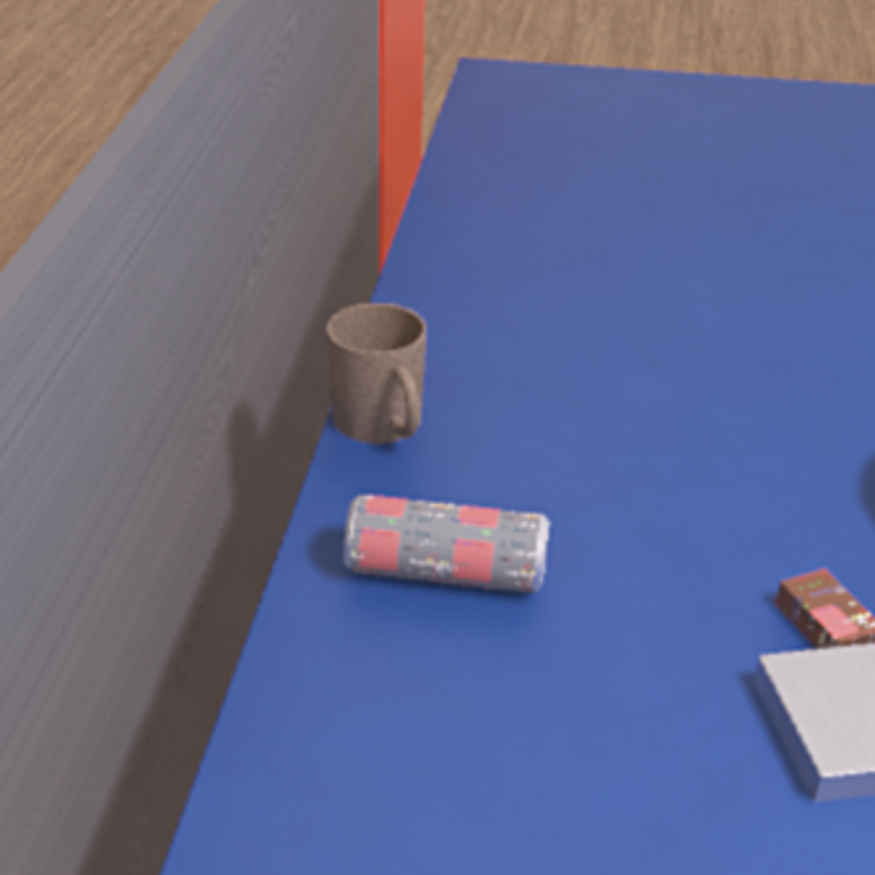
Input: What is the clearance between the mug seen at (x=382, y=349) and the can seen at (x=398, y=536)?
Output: Approximately 3.6 inches.
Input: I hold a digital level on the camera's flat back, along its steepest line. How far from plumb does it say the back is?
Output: Approximately 35°.
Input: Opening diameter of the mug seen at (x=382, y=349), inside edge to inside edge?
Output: Approximately 2.8 inches.
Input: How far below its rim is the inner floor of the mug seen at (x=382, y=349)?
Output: Approximately 3.1 inches.
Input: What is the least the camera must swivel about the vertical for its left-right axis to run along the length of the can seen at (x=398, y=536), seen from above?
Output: Approximately 8°.
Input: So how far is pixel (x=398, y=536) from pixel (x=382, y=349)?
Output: Approximately 9.4 inches.
